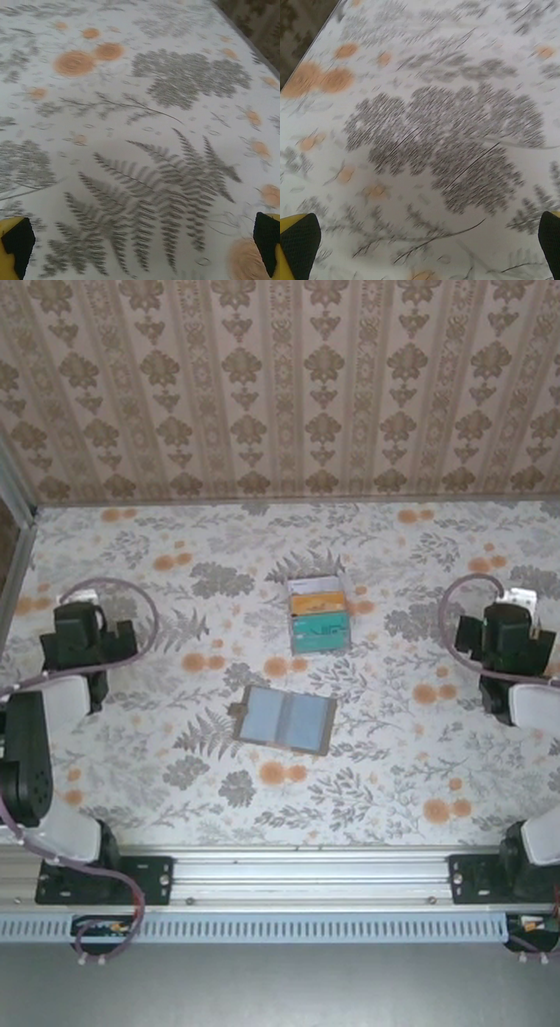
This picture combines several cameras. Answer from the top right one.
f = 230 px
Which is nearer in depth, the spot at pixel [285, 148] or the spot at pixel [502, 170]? spot at pixel [502, 170]
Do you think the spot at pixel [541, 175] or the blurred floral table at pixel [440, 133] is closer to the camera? spot at pixel [541, 175]
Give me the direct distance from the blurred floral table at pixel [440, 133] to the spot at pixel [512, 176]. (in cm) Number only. 6.0
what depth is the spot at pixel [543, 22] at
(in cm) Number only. 21.1
